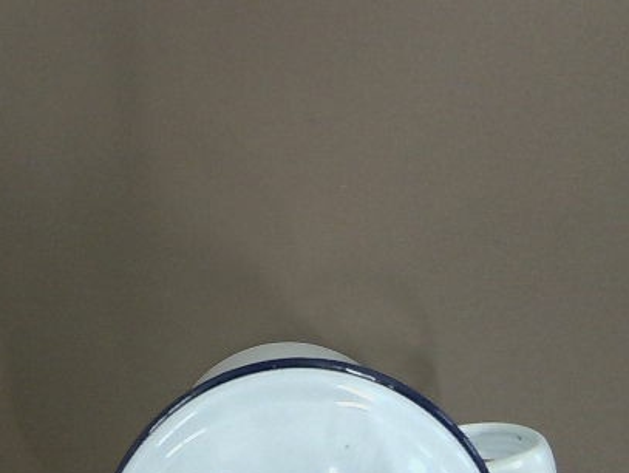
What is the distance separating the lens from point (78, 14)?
28.6 centimetres

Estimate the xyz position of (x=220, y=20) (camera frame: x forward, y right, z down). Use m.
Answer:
(0.290, -0.038, -0.087)

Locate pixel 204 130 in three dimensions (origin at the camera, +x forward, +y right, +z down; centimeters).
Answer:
(28.8, -4.4, -4.3)

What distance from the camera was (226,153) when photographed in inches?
11.36

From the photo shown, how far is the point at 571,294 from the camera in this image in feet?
0.972

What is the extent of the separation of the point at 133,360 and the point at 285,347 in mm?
61

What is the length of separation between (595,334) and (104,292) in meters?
0.198

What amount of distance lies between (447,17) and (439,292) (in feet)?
0.365

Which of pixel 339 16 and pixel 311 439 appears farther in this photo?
pixel 339 16

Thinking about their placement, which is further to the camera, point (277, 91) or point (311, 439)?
point (277, 91)

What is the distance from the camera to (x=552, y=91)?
0.979ft

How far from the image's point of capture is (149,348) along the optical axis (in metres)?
0.284

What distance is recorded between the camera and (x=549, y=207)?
0.974ft

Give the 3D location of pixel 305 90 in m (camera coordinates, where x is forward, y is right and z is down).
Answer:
(0.291, -0.004, -0.059)

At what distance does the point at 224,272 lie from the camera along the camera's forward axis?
0.287 m

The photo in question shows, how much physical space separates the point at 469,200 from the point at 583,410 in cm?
9.5

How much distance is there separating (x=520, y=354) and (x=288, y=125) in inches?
5.14

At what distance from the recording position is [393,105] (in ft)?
0.964

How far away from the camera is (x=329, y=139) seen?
0.292 metres

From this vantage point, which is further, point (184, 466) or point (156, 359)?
point (156, 359)

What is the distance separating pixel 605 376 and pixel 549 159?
0.293 feet
